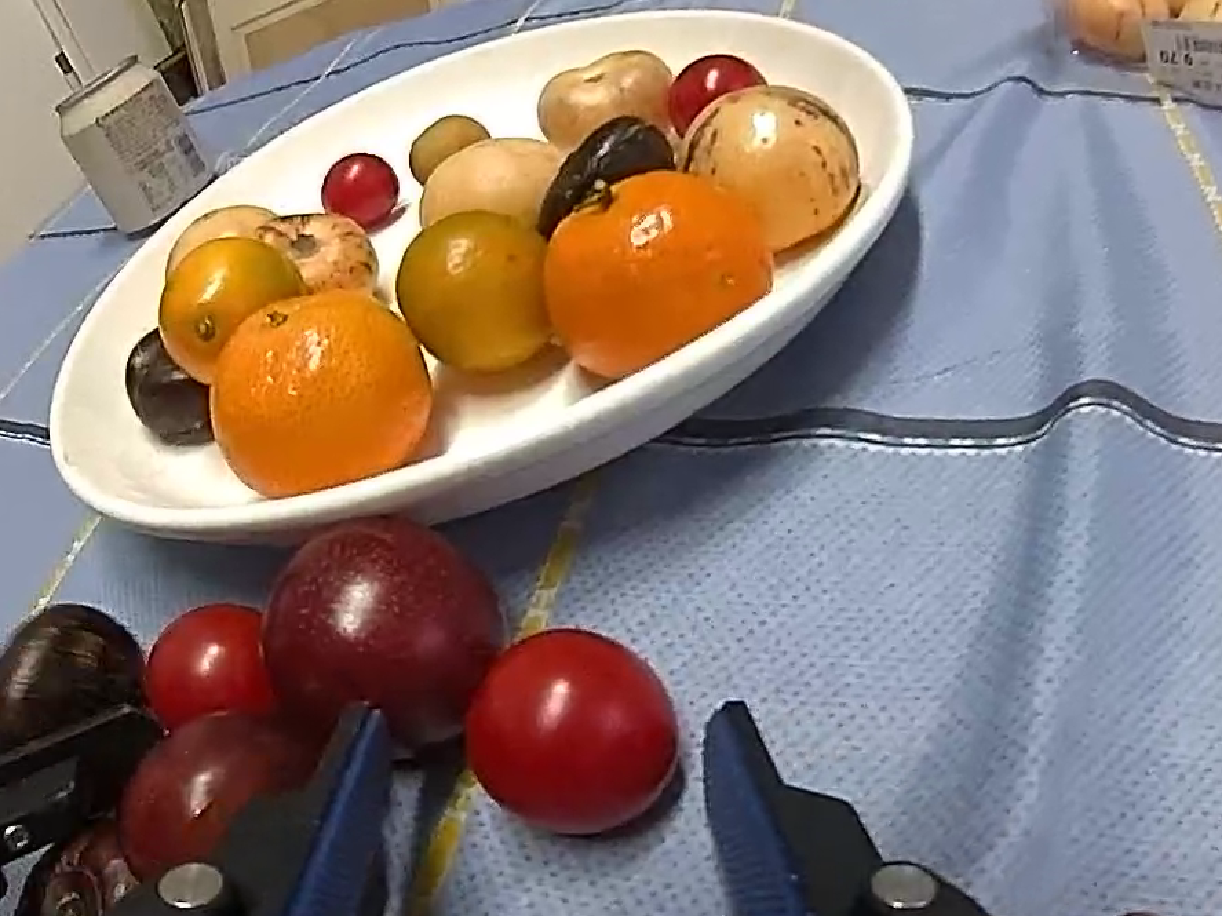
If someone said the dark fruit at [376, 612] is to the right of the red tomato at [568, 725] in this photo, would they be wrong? Yes
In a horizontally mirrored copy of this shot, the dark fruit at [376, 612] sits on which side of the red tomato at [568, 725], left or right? Right
